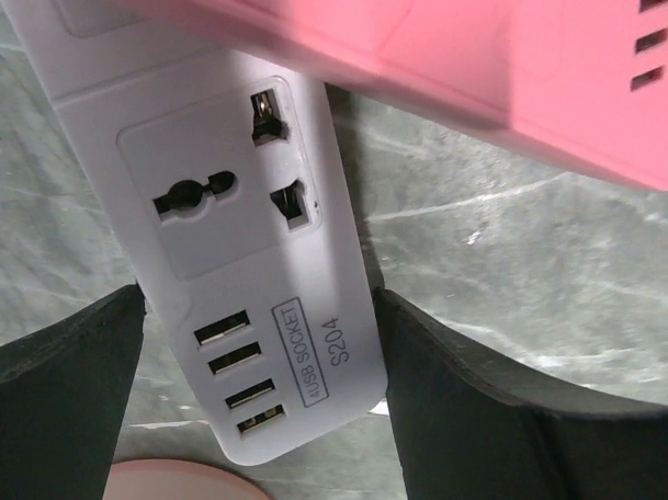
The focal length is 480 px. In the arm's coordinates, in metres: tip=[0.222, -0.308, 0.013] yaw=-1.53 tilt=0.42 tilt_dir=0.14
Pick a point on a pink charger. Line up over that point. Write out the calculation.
Pink charger: pixel (577, 66)
Going straight down, the gripper lands at: (258, 295)
Gap right in the image ≈ 0.056 m
Gap up in the image ≈ 0.075 m
Image right, in the arm's axes = (cos(yaw), sin(yaw)) = (cos(-1.53), sin(-1.53)) = (0.041, -0.999)
Image up, in the arm's axes = (-sin(yaw), cos(yaw)) = (0.999, 0.041)
Move = gap right × image right + gap up × image up = 0.056 × (0.041, -0.999) + 0.075 × (0.999, 0.041) = (0.077, -0.053) m
Goal = tip + move = (0.222, -0.308) + (0.077, -0.053) = (0.299, -0.361) m
Length of the move = √(0.077² + (-0.053)²) = 0.093 m
Lined up to begin with (within 0.02 m)? 0.093 ≥ 0.02, so no
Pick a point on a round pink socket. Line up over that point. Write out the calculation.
Round pink socket: pixel (140, 478)
Going straight down, the gripper lands at: (258, 295)
Gap right in the image ≈ -0.047 m
Gap up in the image ≈ -0.087 m
Image right, in the arm's axes = (cos(yaw), sin(yaw)) = (cos(-1.53), sin(-1.53)) = (0.041, -0.999)
Image up, in the arm's axes = (-sin(yaw), cos(yaw)) = (0.999, 0.041)
Move = gap right × image right + gap up × image up = -0.047 × (0.041, -0.999) + (-0.087) × (0.999, 0.041) = (-0.089, 0.043) m
Goal = tip + move = (0.222, -0.308) + (-0.089, 0.043) = (0.133, -0.265) m
Length of the move = √((-0.089)² + 0.043²) = 0.099 m
Lined up to begin with (within 0.02 m)? 0.099 ≥ 0.02, so no
